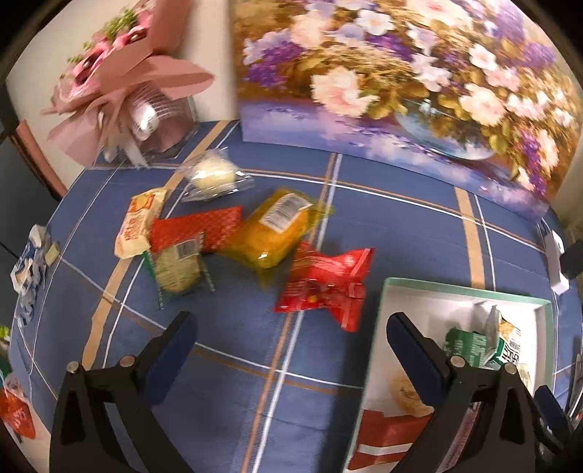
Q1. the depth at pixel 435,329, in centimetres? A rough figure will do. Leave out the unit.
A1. 18

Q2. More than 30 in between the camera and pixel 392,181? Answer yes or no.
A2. no

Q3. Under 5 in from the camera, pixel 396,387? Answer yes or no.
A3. no

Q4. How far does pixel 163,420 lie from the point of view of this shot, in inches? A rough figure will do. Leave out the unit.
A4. 6

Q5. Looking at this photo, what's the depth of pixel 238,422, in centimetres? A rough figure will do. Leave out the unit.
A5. 15

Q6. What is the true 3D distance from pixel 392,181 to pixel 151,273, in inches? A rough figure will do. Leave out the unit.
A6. 13

